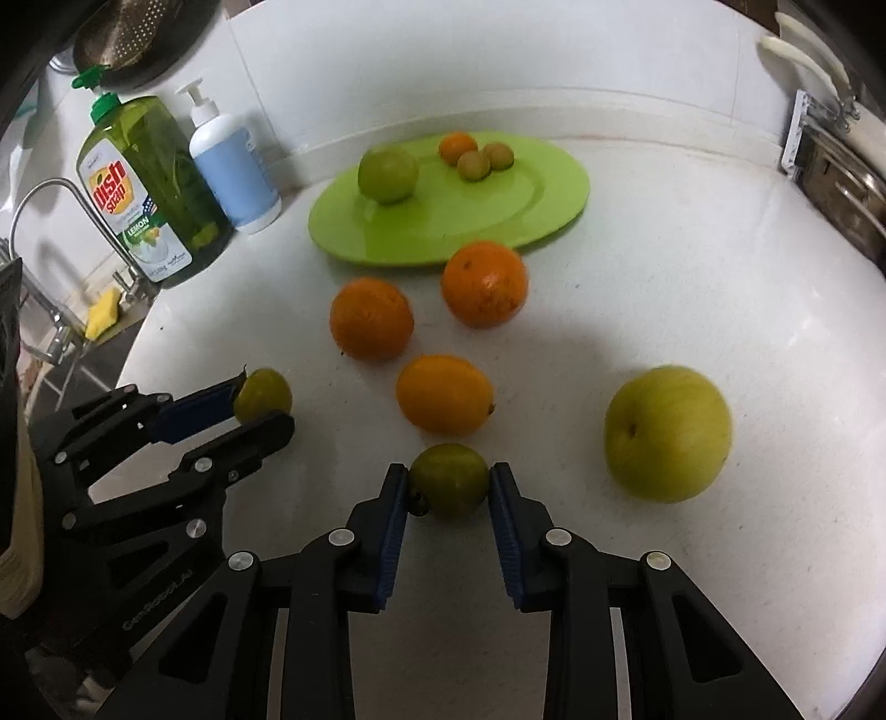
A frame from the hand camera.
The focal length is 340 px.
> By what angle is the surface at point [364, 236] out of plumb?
68 degrees
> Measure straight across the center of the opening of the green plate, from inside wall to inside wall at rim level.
0.195 m
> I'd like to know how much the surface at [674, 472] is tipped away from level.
54 degrees
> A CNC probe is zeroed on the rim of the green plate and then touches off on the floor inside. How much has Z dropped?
0.015 m
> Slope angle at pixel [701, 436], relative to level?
23 degrees
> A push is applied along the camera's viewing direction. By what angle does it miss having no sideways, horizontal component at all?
36 degrees
